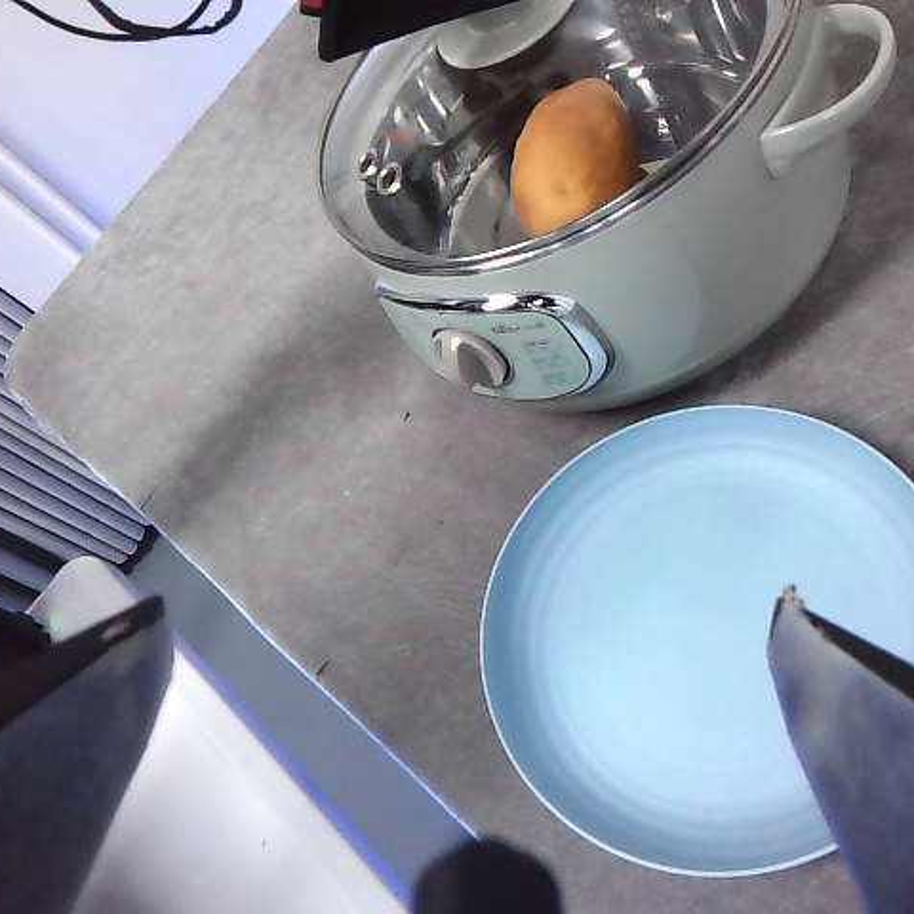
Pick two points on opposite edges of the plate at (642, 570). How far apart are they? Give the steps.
True size ≈ 20.0 cm
Edge pixels: (565, 822), (864, 444)
Size in the image = √((864 − 565)² + (822 − 444)²) = 482 px
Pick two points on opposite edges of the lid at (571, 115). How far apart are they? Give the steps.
True size ≈ 22.2 cm
Edge pixels: (323, 189), (777, 54)
Size in the image = √((777 − 323)² + (189 − 54)²) = 474 px
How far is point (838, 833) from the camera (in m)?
0.114
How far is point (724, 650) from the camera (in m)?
0.366
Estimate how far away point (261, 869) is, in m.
0.441
